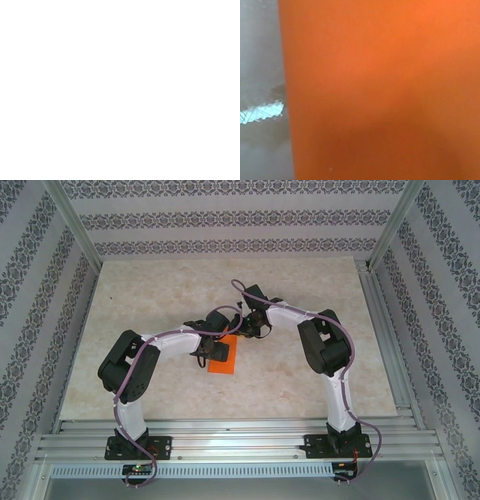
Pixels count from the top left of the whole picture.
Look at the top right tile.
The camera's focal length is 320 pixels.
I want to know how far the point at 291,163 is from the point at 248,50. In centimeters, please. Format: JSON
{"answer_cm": 3.2}
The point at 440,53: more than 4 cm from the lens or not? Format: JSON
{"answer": true}
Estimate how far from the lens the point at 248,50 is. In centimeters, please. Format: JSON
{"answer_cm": 8.3}
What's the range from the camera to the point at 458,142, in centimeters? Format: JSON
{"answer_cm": 8.8}
